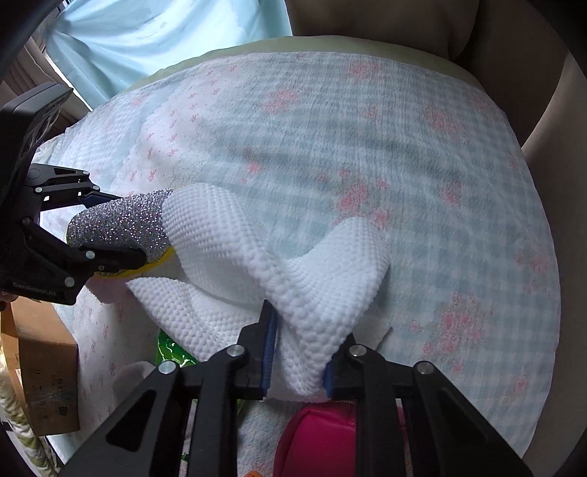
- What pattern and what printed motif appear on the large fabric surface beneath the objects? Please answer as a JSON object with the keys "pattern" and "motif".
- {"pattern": "checked", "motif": "flowers"}
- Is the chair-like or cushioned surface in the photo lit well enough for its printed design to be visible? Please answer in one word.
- Yes
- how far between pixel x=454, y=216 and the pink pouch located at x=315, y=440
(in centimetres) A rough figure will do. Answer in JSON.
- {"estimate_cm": 17}
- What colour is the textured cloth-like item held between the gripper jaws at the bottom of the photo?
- The textured cloth-like item is white.
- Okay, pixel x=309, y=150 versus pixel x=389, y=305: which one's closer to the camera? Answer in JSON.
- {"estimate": "pixel x=389, y=305"}
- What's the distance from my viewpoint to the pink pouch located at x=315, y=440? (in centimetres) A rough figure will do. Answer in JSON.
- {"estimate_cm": 8}
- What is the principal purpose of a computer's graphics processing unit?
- Rendering images and parallel computation
